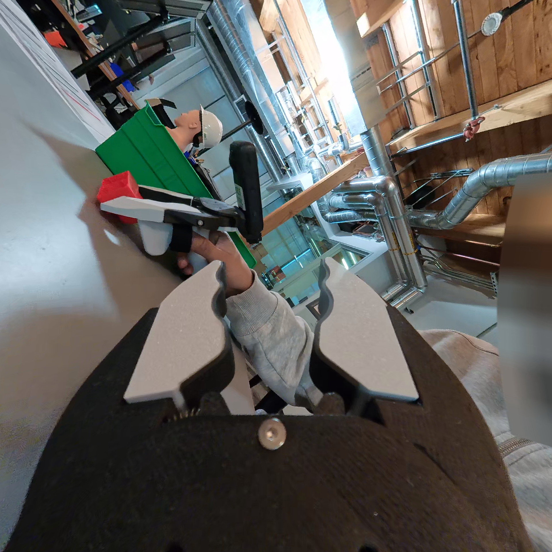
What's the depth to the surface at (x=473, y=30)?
1.950 m
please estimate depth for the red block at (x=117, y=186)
0.238 m
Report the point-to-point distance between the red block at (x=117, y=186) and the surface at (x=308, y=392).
0.392 m
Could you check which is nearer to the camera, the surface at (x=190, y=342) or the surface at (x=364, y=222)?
the surface at (x=190, y=342)
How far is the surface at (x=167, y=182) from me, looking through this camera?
0.352 m
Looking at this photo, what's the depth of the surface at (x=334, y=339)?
0.076 m
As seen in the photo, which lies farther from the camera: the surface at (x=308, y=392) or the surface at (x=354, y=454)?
the surface at (x=308, y=392)
